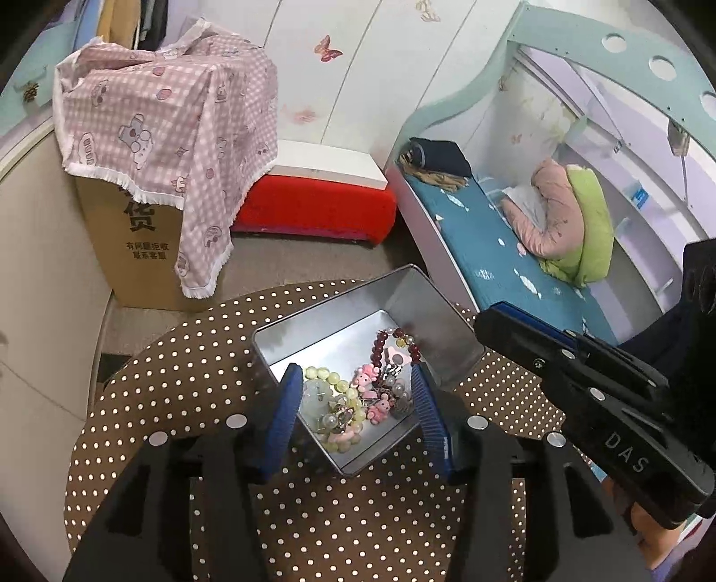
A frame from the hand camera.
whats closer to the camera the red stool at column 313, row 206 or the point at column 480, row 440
the point at column 480, row 440
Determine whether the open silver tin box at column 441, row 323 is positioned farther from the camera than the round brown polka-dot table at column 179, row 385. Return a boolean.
true
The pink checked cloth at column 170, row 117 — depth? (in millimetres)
356 mm
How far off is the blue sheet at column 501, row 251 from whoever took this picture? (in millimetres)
1089 mm
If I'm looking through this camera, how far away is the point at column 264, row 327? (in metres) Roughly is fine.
0.15 m
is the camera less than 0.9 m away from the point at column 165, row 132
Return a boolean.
true
